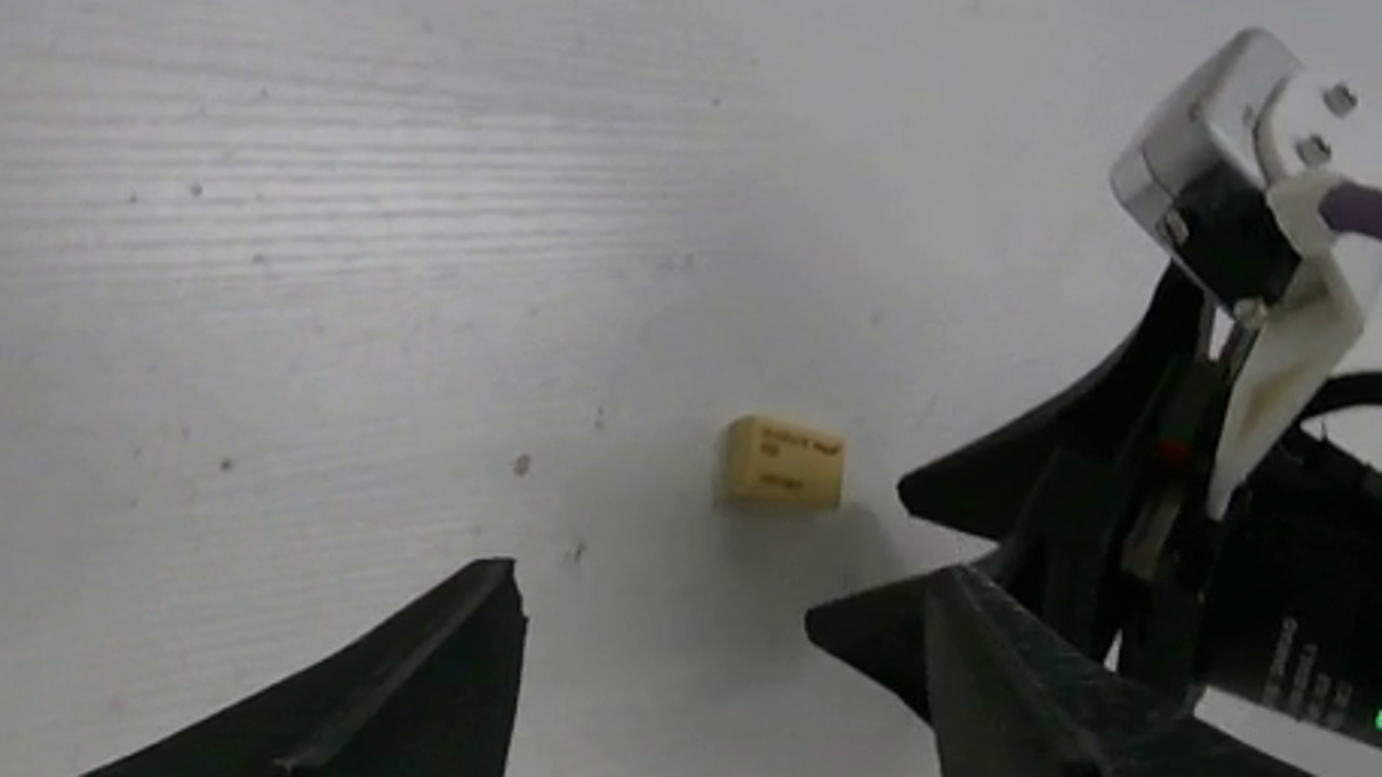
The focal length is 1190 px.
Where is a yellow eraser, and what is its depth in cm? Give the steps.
Pixel: (781, 464)
Opposite edges: (723, 457), (840, 469)
Size in the image = √((840 - 723)² + (469 - 457)²) = 118 px
Actual size ≈ 3.5 cm
Depth = focal length · actual size / size in the image = 1190 · 3.5 / 118 = 35.3 cm
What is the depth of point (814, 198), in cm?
36.7
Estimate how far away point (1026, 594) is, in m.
0.24
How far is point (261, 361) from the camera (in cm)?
26.9
